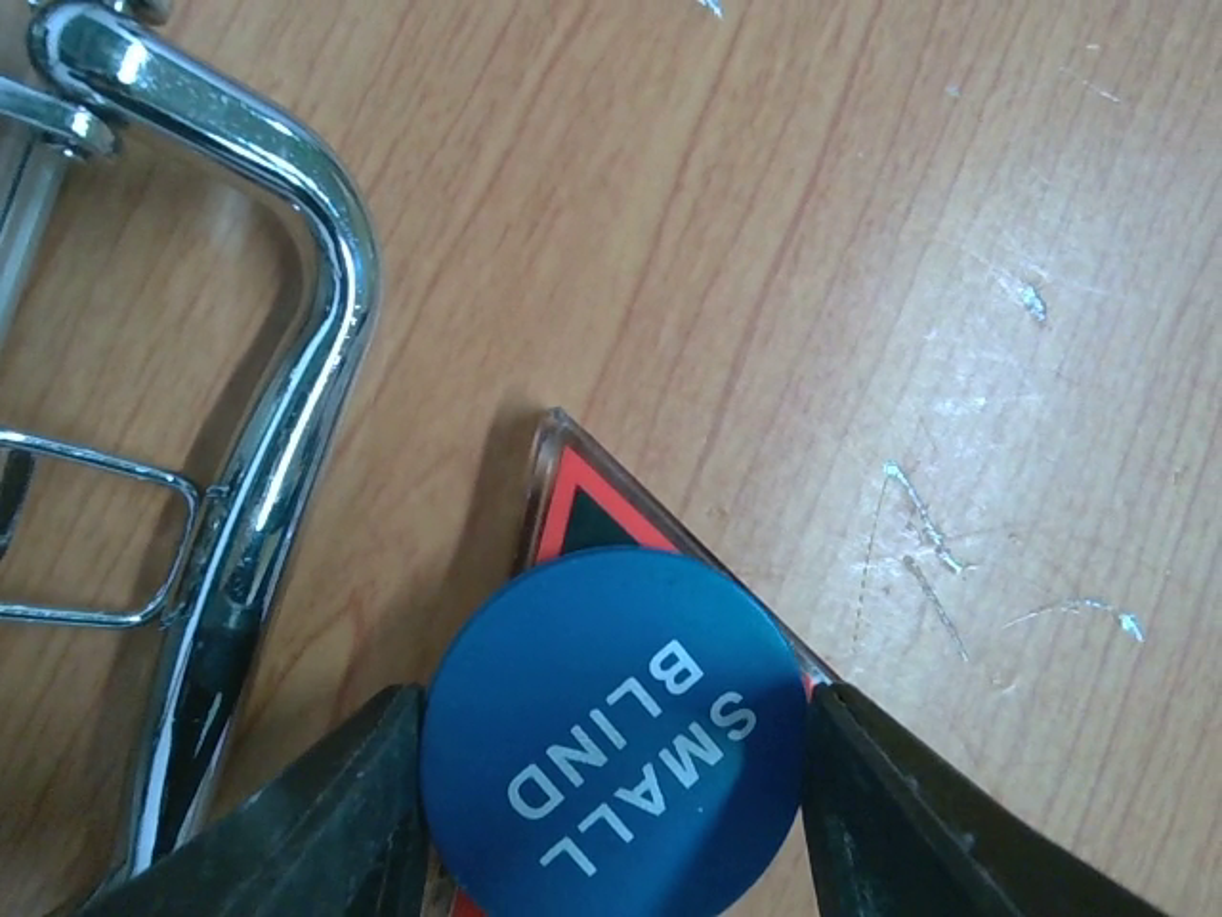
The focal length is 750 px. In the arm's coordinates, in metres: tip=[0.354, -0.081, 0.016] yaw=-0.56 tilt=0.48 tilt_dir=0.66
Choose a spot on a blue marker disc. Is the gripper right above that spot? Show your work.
Blue marker disc: pixel (611, 736)
Going straight down, the gripper lands at: (615, 734)
Error right in the image ≈ -0.002 m
Error up in the image ≈ 0.003 m
Image right, in the arm's axes = (cos(yaw), sin(yaw)) = (cos(-0.56), sin(-0.56)) = (0.847, -0.531)
Image up, in the arm's axes = (-sin(yaw), cos(yaw)) = (0.531, 0.847)
Move = error right × image right + error up × image up = -0.002 × (0.847, -0.531) + 0.003 × (0.531, 0.847) = (0.000, 0.004) m
Goal = tip + move = (0.354, -0.081) + (0.000, 0.004) = (0.354, -0.077) m
Distance to move = √(0.000² + 0.004²) = 0.004 m
Lined up (within 0.02 m)? 0.004 < 0.02, so yes
